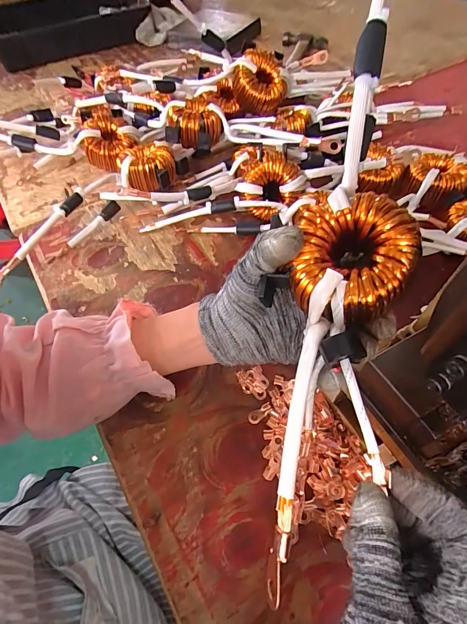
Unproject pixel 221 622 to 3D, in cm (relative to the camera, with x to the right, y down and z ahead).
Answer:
(-0.9, 22.3, 22.8)

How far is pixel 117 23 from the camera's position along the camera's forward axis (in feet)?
2.552

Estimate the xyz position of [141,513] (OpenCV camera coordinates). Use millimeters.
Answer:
(-76, 168, 269)

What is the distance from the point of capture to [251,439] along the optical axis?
0.993ft

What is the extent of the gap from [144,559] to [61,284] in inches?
12.97

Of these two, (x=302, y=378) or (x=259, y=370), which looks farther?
(x=259, y=370)

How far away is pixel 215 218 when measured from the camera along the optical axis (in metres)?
0.470

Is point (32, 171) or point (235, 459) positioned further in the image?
point (32, 171)

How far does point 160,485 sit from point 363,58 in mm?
345

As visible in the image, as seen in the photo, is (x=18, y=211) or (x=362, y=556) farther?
(x=18, y=211)

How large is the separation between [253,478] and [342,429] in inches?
3.60

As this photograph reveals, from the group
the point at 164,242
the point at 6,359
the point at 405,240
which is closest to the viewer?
the point at 405,240

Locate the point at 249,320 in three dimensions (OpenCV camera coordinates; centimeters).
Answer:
(1.1, 0.7, 24.8)

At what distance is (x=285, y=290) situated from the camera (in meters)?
0.246

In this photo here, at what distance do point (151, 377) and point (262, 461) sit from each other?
12.3 cm

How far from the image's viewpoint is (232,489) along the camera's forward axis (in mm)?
279

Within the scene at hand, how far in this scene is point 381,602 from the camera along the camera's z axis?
0.136m

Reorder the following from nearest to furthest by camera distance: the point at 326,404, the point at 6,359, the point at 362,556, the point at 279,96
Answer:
1. the point at 362,556
2. the point at 6,359
3. the point at 326,404
4. the point at 279,96

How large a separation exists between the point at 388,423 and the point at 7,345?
0.300 meters

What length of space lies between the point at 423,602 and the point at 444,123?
642mm

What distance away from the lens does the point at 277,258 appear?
0.202 meters

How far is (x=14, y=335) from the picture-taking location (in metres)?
0.276

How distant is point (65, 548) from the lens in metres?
0.315
